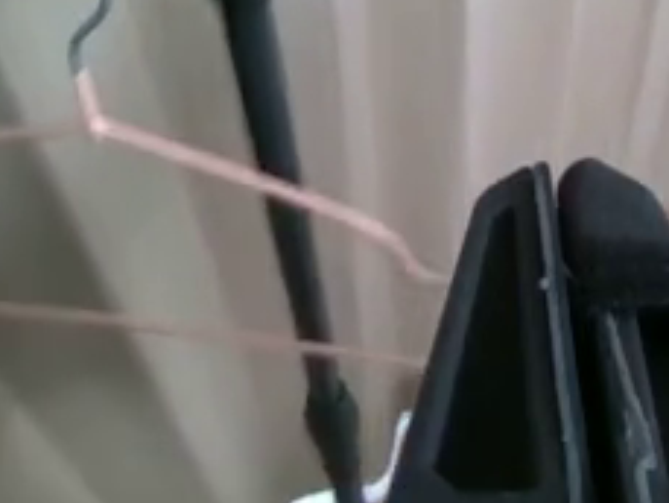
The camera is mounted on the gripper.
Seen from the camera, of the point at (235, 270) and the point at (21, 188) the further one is the point at (235, 270).
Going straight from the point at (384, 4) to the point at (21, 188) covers 0.305 metres.
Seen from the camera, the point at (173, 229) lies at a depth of 0.767 metres.
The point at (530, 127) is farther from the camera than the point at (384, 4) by 0.277 metres.
